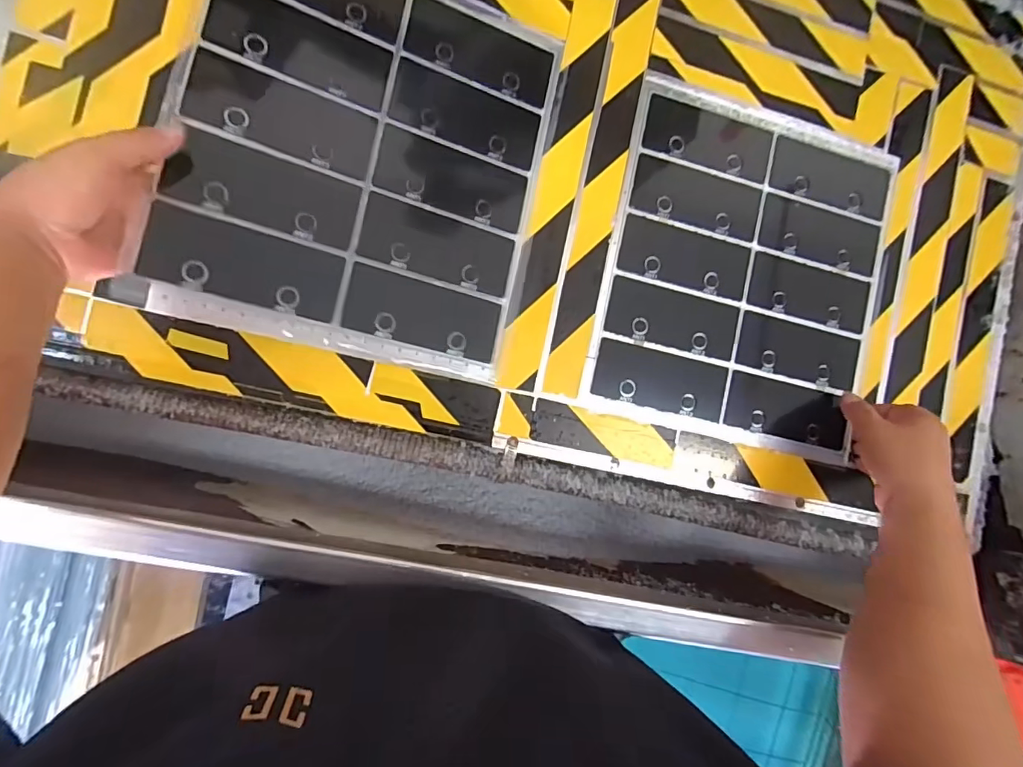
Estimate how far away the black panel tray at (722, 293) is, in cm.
51.0
